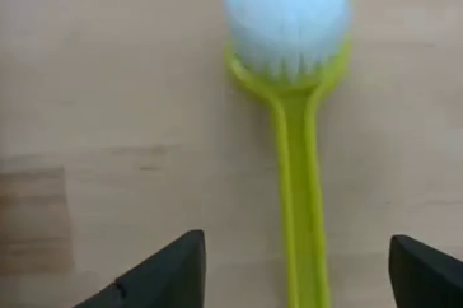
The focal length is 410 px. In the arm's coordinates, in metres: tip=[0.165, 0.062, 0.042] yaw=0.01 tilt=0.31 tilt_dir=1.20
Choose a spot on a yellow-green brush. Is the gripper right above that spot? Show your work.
Yellow-green brush: pixel (294, 201)
Spot straight below the gripper: (279, 222)
Gap right in the picture ~ 0.006 m
Gap up in the picture ~ 0.008 m
Picture right, in the arm's axes = (cos(yaw), sin(yaw)) = (cos(0.01), sin(0.01)) = (1.000, 0.010)
Picture up, in the arm's axes = (-sin(yaw), cos(yaw)) = (-0.010, 1.000)
Move = gap right * picture right + gap up * picture up = 0.006 * (1.000, 0.010) + 0.008 * (-0.010, 1.000) = (0.006, 0.008) m
New position = tip + move = (0.165, 0.062) + (0.006, 0.008) = (0.171, 0.070) m
Distance to move = sqrt(0.006**2 + 0.008**2) = 0.010 m
Lined up (within 0.02 m)? 0.010 < 0.02, so yes
